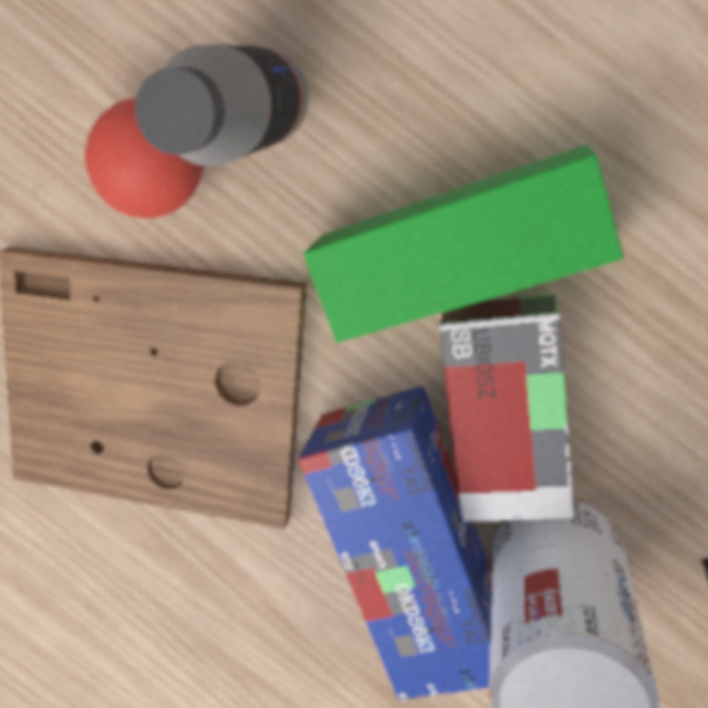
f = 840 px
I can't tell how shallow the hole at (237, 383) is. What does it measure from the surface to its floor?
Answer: approx. 1.0 cm
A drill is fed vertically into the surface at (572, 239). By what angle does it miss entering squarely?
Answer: approx. 0 deg
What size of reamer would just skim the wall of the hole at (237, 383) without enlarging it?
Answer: approx. 2.6 cm
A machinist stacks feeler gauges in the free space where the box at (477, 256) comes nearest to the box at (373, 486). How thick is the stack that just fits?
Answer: approx. 4.5 cm
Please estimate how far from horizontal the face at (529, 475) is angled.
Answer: approx. 0 deg
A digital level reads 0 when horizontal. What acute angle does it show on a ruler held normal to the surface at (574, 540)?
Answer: approx. 0 deg
